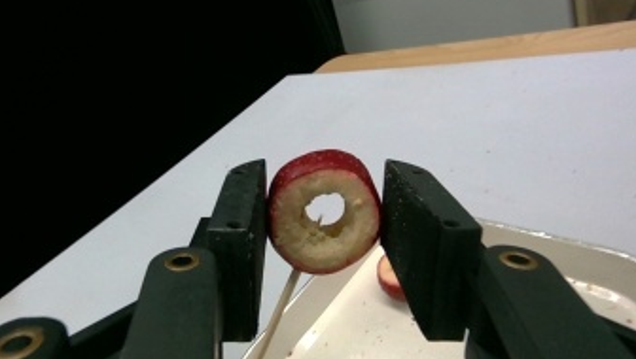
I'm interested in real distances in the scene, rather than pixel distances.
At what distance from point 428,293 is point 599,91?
0.291 metres

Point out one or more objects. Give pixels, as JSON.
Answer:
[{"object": "ring-shaped red fruit", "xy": [324, 212]}]

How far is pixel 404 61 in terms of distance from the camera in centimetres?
51.7

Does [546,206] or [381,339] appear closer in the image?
[381,339]

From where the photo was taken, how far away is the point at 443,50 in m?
0.501

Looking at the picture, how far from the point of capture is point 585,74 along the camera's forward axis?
1.038ft

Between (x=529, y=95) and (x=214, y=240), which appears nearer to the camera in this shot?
(x=214, y=240)

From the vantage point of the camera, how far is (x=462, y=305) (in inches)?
2.96

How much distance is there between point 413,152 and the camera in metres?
0.327

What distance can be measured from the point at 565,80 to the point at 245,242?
333 millimetres

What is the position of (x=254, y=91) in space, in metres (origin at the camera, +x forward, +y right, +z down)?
(1.385, -0.217, -0.300)

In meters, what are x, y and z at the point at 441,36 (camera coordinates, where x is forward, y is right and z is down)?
(1.430, 0.424, -0.493)

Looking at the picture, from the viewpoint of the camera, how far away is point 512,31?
131.5cm

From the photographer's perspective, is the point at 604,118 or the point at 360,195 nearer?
the point at 360,195

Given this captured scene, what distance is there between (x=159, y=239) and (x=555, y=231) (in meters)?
0.318

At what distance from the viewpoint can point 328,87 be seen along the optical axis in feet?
1.675

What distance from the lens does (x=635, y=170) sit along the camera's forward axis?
23.0cm

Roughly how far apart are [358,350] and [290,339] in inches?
1.52
